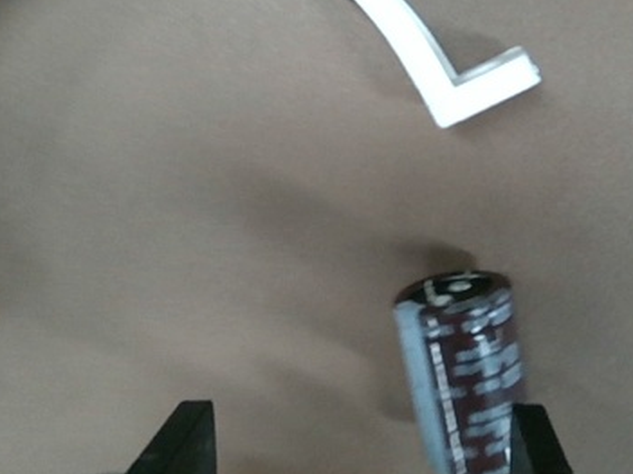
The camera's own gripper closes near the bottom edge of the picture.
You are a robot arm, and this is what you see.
How far should the end effector advance along its axis to be level with the capacitor at (453, 316)?
The capacitor at (453, 316) is 10 millimetres ahead.

Is the capacitor at (453, 316) within 20 millimetres of the gripper's line of approach? Return a boolean.
False

